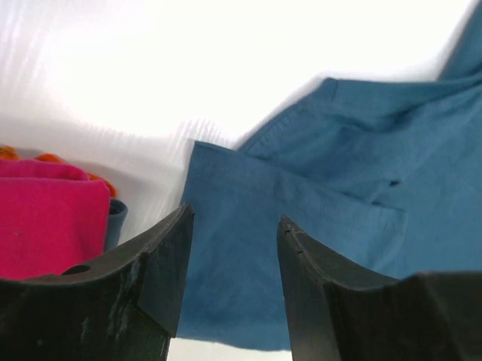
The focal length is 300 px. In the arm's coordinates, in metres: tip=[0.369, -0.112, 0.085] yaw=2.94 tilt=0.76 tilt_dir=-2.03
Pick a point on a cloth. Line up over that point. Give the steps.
Cloth: pixel (369, 163)
Going straight down, the gripper lands at: (214, 199)
Error right in the picture ≈ 0.110 m
Error up in the picture ≈ 0.023 m
Picture right, in the arm's axes = (cos(yaw), sin(yaw)) = (cos(2.94), sin(2.94)) = (-0.980, 0.200)
Picture up, in the arm's axes = (-sin(yaw), cos(yaw)) = (-0.200, -0.980)
Move = error right · picture right + error up · picture up = 0.110 · (-0.980, 0.200) + 0.023 · (-0.200, -0.980) = (-0.112, -0.001) m
New position = tip + move = (0.369, -0.112) + (-0.112, -0.001) = (0.257, -0.113) m
Length of the move = √((-0.112)² + (-0.001)²) = 0.112 m
Lined up already (within 0.02 m)? 0.112 ≥ 0.02, so no
